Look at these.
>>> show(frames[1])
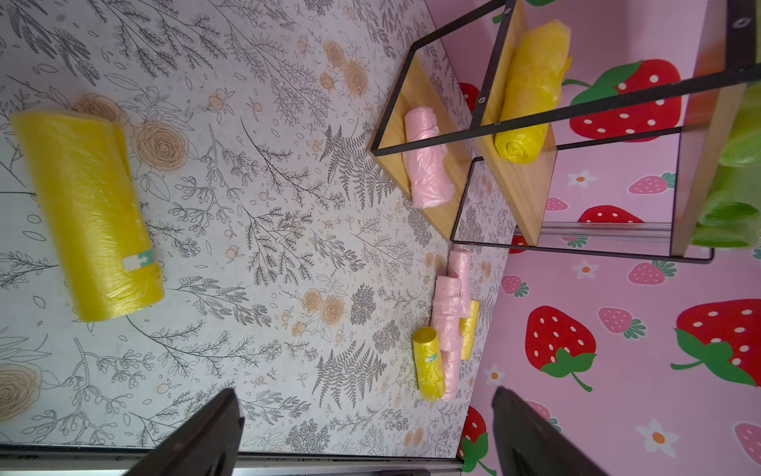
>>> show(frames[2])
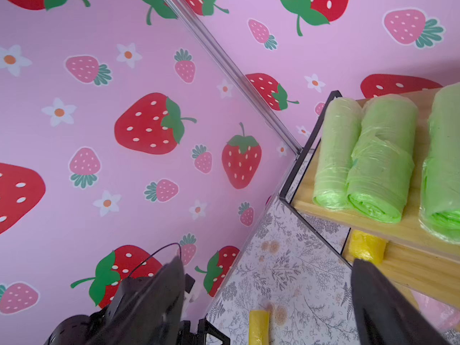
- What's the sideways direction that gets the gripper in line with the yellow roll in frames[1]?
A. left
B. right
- A.
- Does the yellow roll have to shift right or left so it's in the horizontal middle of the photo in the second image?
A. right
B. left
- B.
